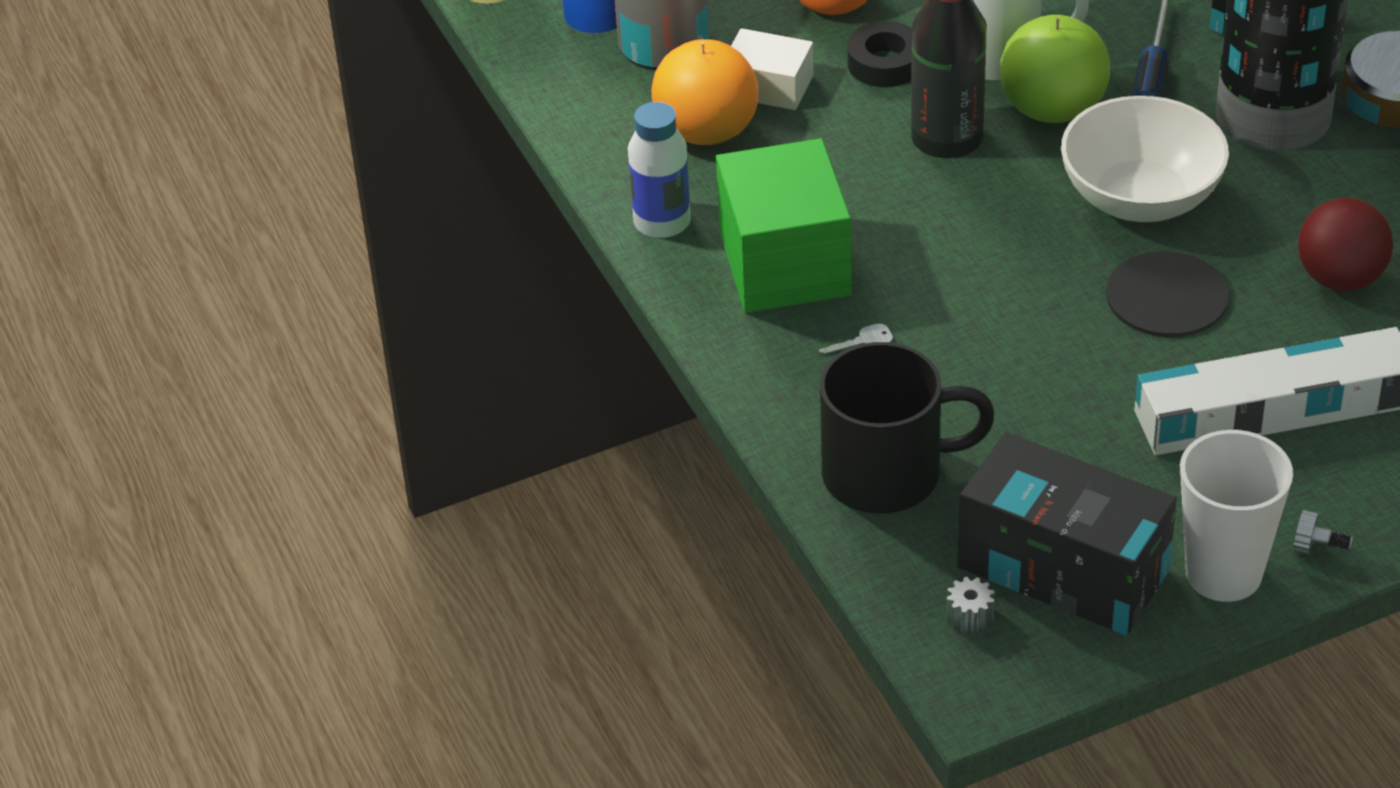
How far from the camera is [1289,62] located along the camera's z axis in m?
2.223

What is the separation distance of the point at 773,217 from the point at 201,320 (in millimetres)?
1522

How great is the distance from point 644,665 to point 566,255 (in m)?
0.433

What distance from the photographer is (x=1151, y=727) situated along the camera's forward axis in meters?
3.032

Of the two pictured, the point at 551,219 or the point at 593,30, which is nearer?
the point at 593,30

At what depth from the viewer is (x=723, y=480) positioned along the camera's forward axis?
330.2 centimetres

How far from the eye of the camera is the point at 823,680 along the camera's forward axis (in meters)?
3.094

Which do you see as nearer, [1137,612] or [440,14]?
[1137,612]

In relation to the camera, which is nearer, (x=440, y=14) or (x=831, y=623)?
(x=440, y=14)

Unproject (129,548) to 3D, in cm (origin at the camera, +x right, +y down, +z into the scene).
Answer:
(-62.0, 16.8, 326.6)

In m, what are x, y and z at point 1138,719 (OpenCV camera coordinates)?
(0.443, 0.329, 3.040)

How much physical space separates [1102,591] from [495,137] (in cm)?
120.6

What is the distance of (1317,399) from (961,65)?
379mm

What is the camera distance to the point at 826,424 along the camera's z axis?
2006mm

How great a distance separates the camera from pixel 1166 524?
193.6 cm

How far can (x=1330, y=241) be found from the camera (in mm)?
2127

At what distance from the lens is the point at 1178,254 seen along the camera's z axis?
219.9cm
